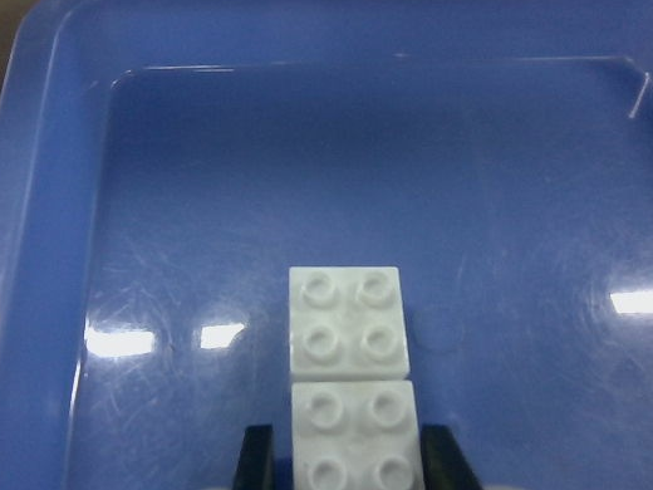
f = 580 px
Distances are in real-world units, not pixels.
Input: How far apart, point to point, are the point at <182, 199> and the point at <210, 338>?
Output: 5cm
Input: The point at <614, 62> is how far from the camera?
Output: 24cm, roughly.
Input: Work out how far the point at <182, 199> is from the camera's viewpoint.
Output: 20cm from the camera.
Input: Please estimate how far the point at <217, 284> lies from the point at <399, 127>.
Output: Around 9cm, point to point.
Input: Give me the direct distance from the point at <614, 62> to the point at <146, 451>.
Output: Straight line: 23cm.
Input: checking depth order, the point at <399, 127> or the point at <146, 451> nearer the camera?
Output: The closer one is the point at <146, 451>.
